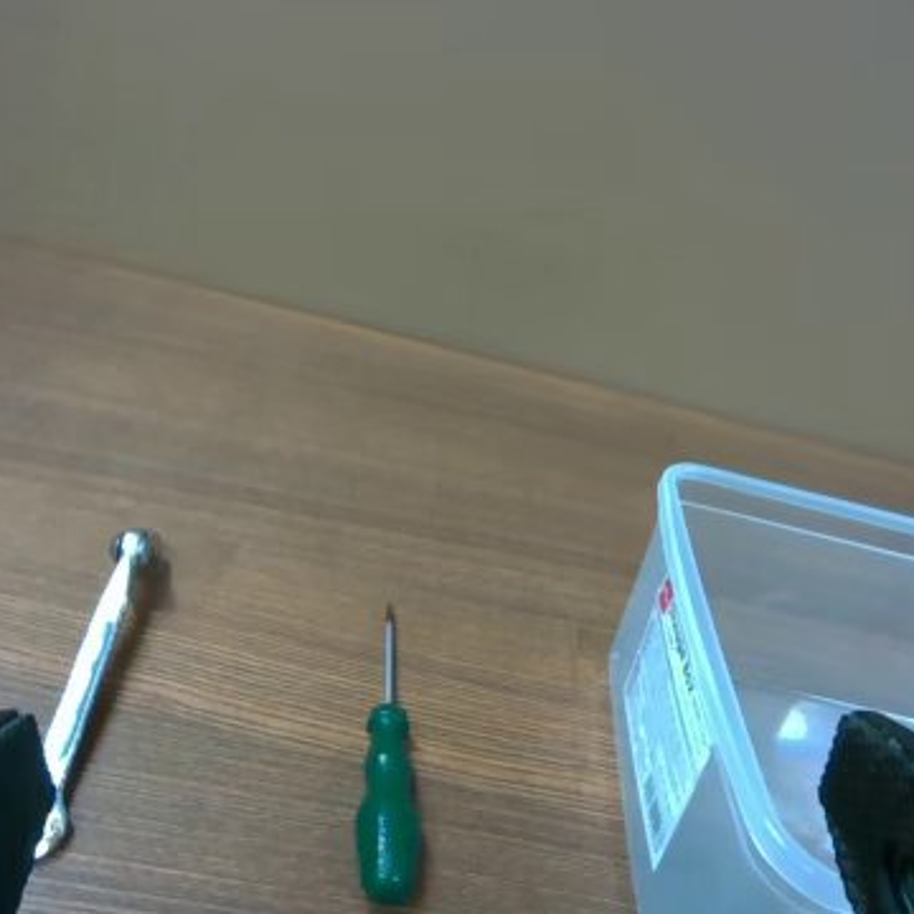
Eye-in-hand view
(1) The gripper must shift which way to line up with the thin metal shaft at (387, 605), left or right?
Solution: Left.
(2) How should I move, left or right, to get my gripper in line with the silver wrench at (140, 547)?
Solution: Left.
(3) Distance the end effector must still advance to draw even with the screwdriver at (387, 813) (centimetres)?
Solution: 11.5cm.
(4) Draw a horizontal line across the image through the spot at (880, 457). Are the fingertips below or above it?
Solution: Below.
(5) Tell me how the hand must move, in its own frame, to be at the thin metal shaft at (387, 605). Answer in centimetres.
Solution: 2.6cm left, 14.7cm down, 22.9cm forward.
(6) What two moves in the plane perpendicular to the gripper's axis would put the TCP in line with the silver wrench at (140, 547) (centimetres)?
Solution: 12.4cm left, 10.8cm down.
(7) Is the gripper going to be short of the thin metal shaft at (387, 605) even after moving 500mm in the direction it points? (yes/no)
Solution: No.
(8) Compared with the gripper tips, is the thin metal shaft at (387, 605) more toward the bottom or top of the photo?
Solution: Top.
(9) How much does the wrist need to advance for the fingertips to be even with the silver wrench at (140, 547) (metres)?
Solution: 0.215m.
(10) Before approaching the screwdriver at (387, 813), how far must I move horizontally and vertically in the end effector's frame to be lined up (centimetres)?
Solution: 1.8cm left, 14.5cm down.
